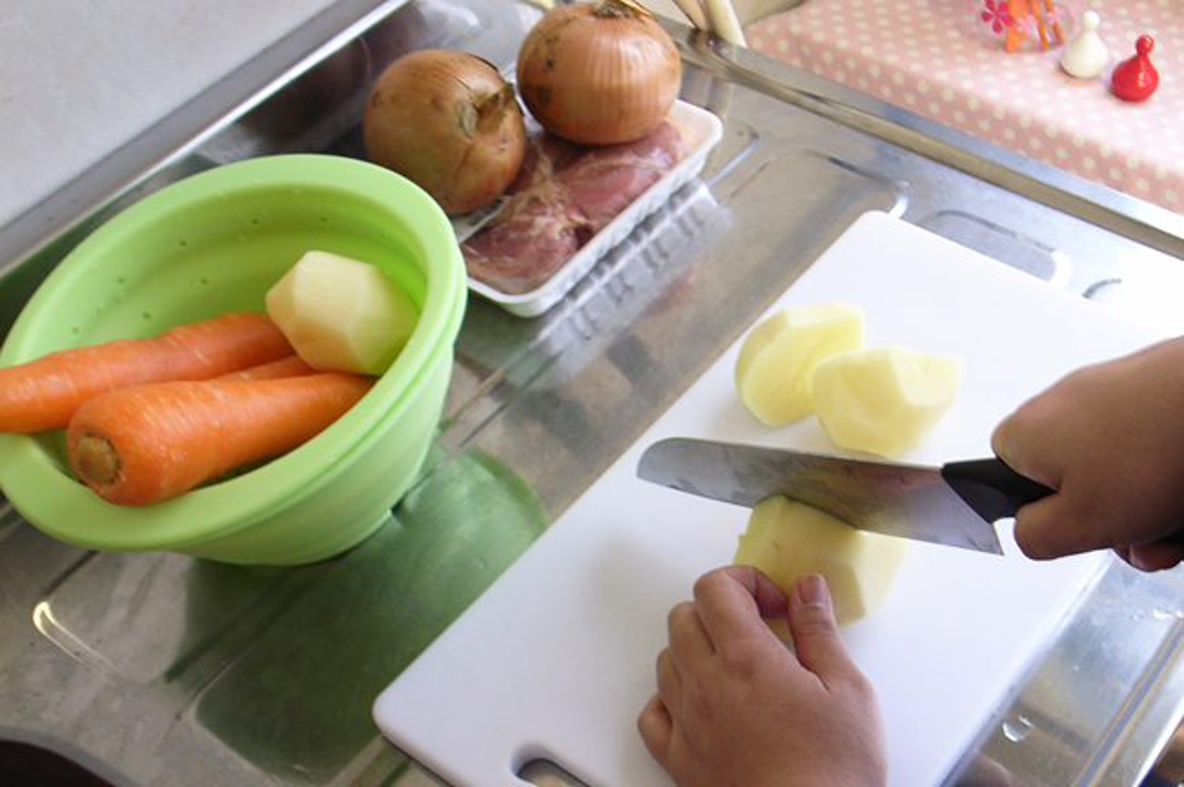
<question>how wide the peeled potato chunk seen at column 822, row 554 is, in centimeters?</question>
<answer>The breadth of the peeled potato chunk seen at column 822, row 554 is about 5.9 centimeters.</answer>
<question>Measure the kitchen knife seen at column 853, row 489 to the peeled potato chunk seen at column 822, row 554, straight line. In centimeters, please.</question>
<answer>distance from the kitchen knife seen at column 853, row 489 to the peeled potato chunk seen at column 822, row 554 is roughly 3.3 centimeters</answer>
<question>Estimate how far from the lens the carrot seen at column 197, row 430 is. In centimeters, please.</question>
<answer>The range from the camera to the carrot seen at column 197, row 430 is 54.4 centimeters.</answer>
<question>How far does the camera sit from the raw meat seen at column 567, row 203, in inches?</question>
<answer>The raw meat seen at column 567, row 203 sits 28.9 inches from the camera.</answer>
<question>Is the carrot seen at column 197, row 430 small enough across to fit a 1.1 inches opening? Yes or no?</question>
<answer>No</answer>
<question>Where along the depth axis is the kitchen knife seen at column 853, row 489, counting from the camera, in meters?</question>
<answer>The kitchen knife seen at column 853, row 489 lies at roughly 0.576 meters from the camera.</answer>
